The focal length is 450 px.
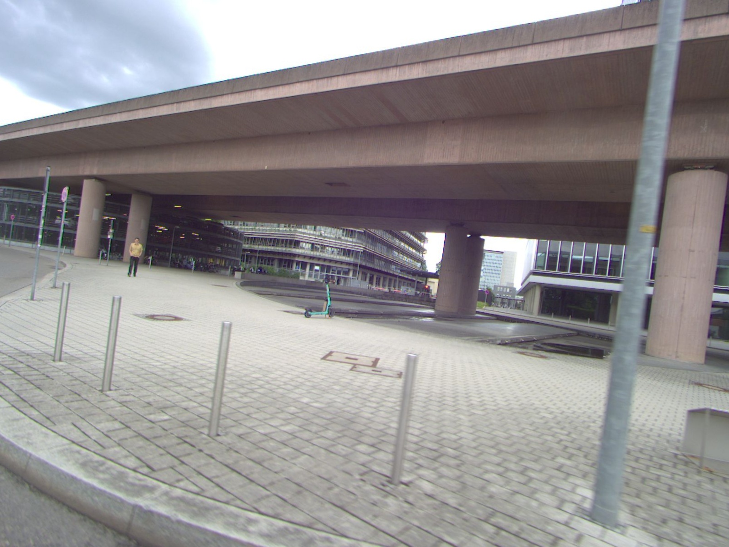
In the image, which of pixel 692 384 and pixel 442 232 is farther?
pixel 442 232

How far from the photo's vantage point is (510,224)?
36.8 meters

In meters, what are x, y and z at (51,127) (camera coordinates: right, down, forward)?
(-27.73, -12.39, 40.66)

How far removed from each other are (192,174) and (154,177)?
5.98 meters

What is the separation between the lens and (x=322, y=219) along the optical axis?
50.5 meters

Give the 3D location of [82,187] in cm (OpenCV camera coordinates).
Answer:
(-3320, -974, 5381)

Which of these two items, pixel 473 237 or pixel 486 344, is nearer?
pixel 486 344

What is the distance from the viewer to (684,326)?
56.3ft

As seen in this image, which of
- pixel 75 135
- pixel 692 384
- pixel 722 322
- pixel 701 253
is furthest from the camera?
pixel 722 322

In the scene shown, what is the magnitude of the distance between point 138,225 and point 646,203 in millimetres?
52920

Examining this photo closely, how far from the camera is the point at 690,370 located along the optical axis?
1409cm

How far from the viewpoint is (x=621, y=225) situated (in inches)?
1260

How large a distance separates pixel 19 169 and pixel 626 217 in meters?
64.8

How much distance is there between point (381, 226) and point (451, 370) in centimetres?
4117

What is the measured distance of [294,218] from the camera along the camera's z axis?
5290cm

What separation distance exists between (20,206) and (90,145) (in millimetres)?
17896

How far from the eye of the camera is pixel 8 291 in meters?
11.7

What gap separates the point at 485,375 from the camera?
26.2ft

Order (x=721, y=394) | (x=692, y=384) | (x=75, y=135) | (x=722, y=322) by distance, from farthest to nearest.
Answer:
1. (x=722, y=322)
2. (x=75, y=135)
3. (x=692, y=384)
4. (x=721, y=394)

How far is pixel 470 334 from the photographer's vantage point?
16016 mm

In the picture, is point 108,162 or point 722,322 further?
point 722,322

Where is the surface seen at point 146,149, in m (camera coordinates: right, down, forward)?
(-18.63, -10.22, 39.18)

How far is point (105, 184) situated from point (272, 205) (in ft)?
54.4
